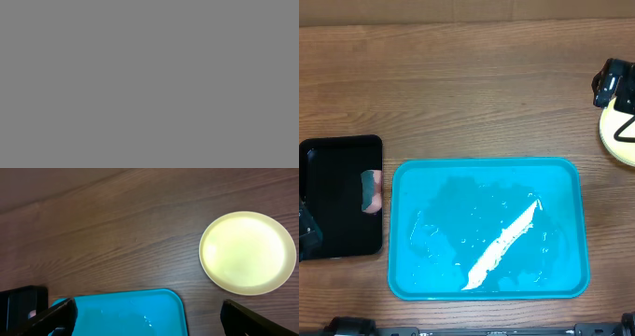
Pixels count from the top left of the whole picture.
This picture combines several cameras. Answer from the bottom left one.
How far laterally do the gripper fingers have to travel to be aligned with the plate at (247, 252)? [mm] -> Right: 229 mm.
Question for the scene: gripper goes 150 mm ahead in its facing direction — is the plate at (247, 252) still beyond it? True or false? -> True.
